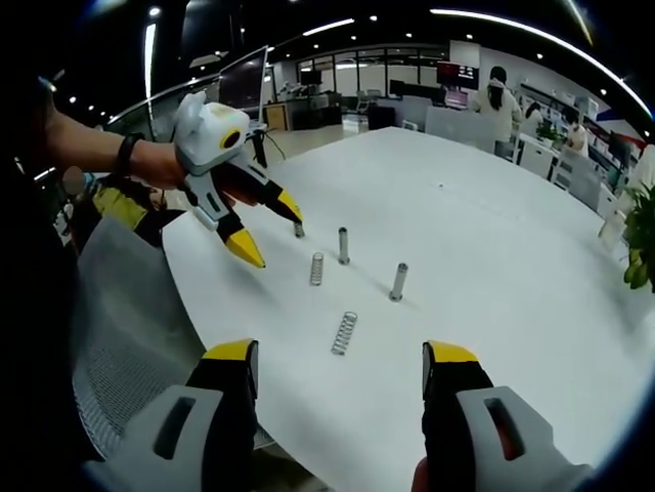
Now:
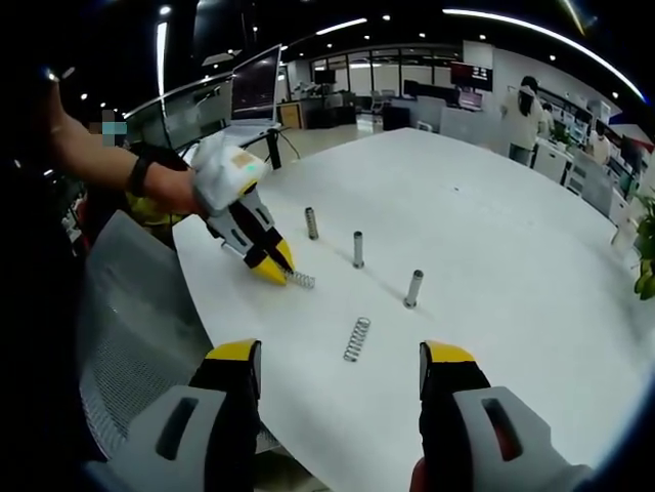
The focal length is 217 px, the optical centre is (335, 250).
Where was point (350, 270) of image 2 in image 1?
[336, 266]
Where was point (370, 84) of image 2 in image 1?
[356, 84]
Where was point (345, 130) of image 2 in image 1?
[331, 130]
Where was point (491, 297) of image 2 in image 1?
[478, 289]
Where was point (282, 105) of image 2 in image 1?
[268, 106]
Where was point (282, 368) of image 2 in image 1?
[273, 364]
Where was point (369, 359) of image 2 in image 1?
[358, 353]
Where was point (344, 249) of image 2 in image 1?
[330, 246]
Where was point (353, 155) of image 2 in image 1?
[338, 154]
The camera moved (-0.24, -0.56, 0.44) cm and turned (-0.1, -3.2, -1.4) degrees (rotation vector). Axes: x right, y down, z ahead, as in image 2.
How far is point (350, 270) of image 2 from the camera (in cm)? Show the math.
Match in image 1: (336, 266)
Lens distortion: small
With the camera's turn undone = (336, 266) rotated by (0.1, 3.2, 1.4) degrees = (348, 266)
Shift in y = 266 − 270 = -4 px, too small to triangulate
Estimated depth ≈ 31.1 cm
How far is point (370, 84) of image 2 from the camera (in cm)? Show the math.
Match in image 1: (356, 84)
Lens distortion: too large to triangulate
Estimated depth ≈ 432.7 cm
